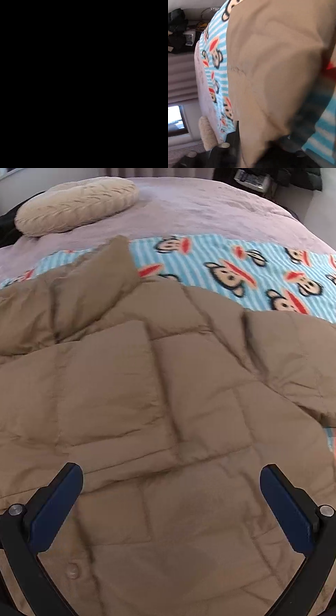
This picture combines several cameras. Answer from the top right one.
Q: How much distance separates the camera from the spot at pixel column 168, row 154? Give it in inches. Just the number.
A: 52.3
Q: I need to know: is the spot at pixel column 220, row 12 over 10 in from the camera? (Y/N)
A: N.
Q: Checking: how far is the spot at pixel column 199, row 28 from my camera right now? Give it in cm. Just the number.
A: 124.1
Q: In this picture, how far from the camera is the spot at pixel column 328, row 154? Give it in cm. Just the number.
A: 6.7
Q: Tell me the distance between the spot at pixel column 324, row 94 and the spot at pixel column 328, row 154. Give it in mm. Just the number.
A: 61
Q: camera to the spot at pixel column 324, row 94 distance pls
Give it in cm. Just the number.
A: 7.2
